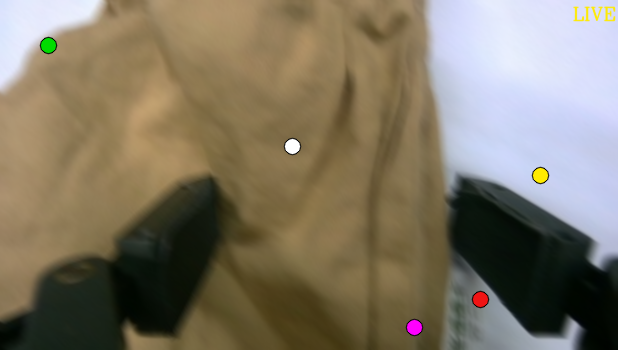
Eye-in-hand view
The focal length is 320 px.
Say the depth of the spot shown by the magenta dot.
Around 8.3cm
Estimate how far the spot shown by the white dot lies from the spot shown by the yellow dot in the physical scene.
Around 8.4cm
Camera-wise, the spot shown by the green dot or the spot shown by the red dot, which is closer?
The spot shown by the red dot
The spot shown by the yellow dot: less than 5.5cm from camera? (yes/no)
No
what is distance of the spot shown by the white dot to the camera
Around 9.8cm
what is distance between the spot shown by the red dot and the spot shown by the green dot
Around 16.5cm
